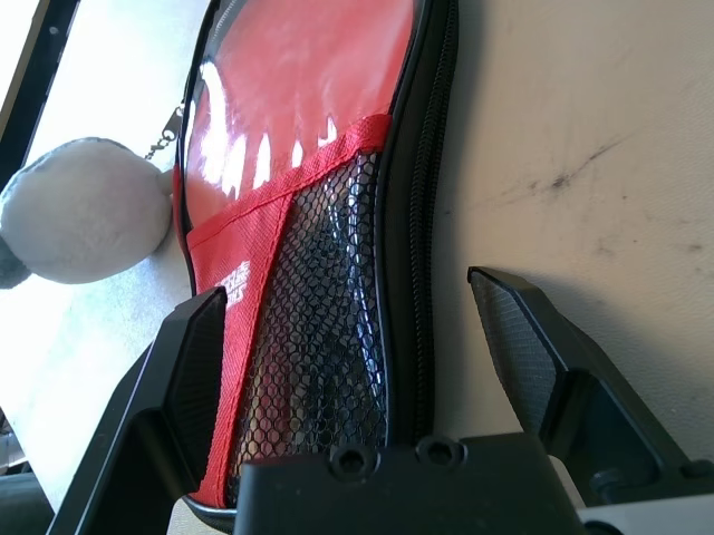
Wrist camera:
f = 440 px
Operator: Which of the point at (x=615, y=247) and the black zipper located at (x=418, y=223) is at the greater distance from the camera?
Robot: The black zipper located at (x=418, y=223).
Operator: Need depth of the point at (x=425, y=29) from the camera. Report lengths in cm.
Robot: 14.9 centimetres.
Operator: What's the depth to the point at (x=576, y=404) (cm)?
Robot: 8.6 centimetres.
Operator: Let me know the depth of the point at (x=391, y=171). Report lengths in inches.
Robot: 5.5 inches.
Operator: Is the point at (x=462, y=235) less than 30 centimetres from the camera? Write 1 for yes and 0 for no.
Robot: 1
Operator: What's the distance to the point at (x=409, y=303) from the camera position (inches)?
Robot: 5.3 inches.
